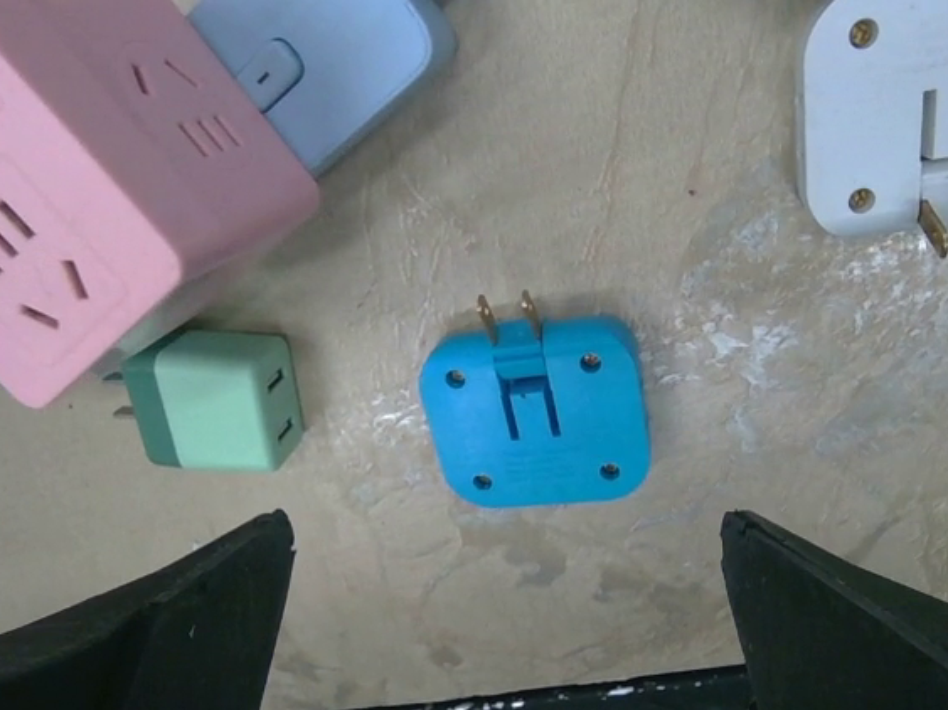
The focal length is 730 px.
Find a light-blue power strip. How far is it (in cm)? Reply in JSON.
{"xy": [327, 59], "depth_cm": 16.7}
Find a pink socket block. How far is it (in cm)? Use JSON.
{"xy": [54, 169], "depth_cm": 12.7}
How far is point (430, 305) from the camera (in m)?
0.223
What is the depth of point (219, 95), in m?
0.160
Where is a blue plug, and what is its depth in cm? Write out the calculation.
Location: (531, 382)
Edges: (426, 411), (642, 387)
Size in pixels = √((642 − 426)² + (411 − 387)²) = 217 px
Actual size ≈ 6.5 cm
Depth = focal length × actual size / size in pixels = 730 × 6.5 / 217 = 21.9 cm
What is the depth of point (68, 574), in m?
0.311
